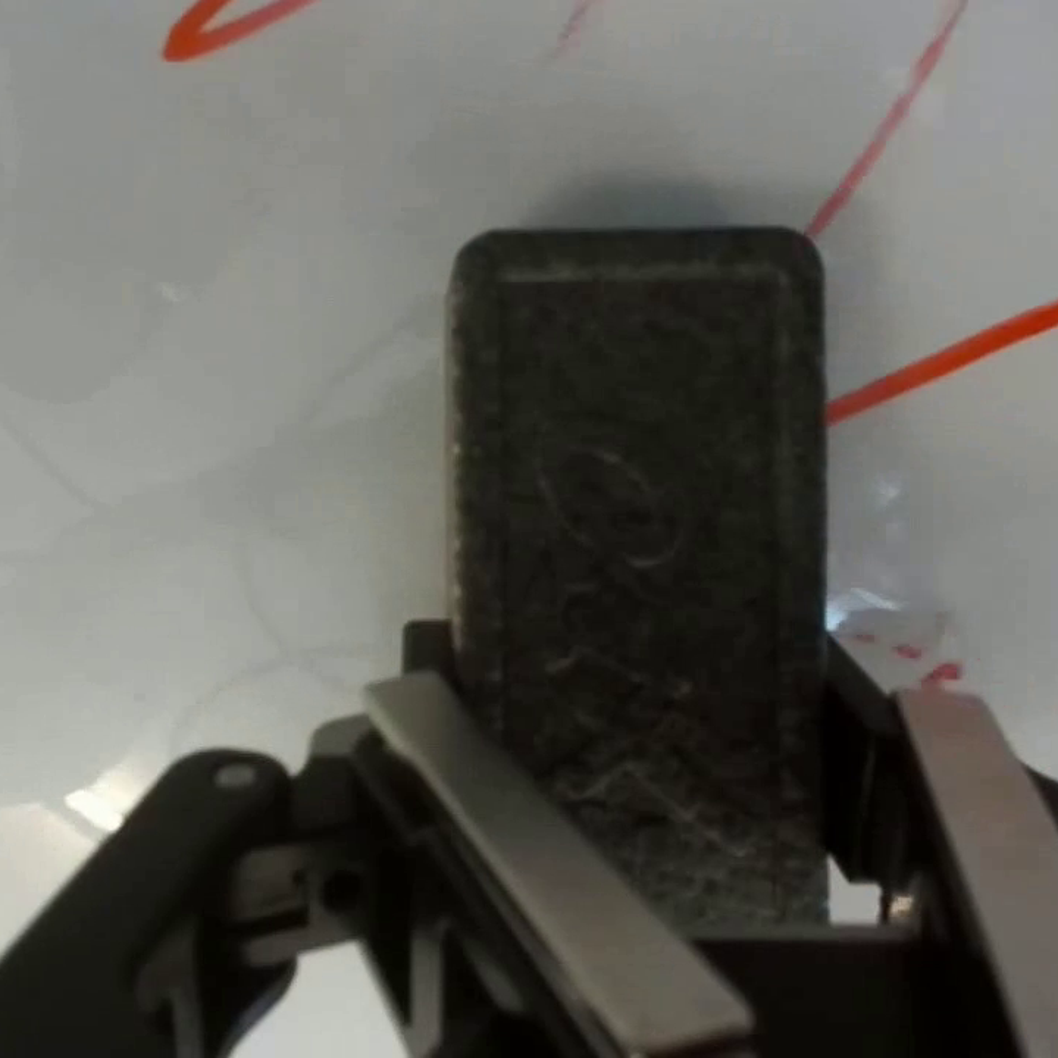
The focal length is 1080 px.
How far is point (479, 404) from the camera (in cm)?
13.8
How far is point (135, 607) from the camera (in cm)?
19.4
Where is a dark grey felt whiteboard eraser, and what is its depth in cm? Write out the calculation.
Pixel: (634, 335)
Endpoints: (452, 581), (823, 578)
Apparent span = sqrt((823 - 452)^2 + (581 - 578)^2) = 371 px
Actual span: about 4.8 cm
Distance = focal length * actual span / apparent span = 1080 * 4.8 / 371 = 14.0 cm
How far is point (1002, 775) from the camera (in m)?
0.11
